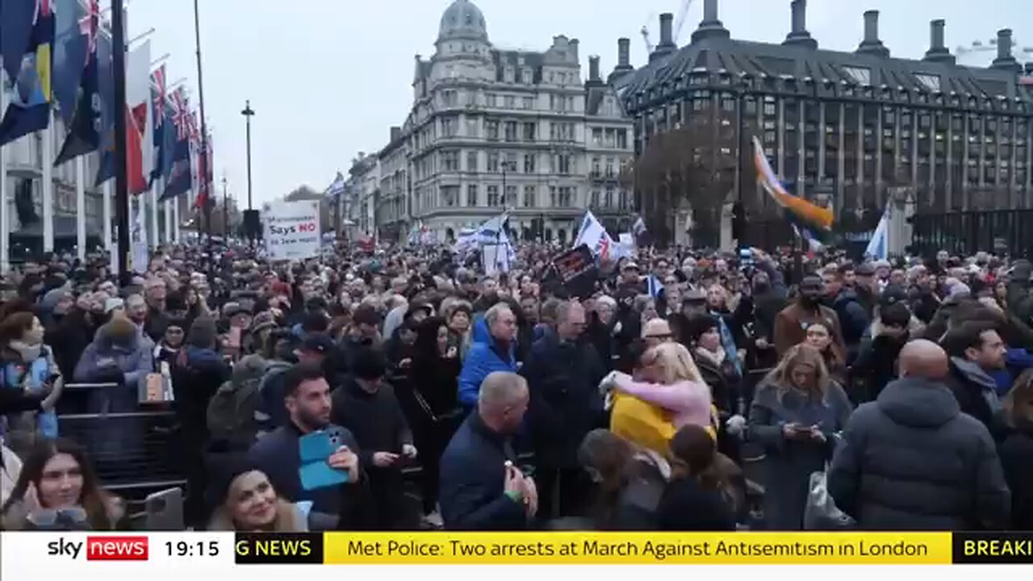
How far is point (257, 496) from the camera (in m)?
3.40
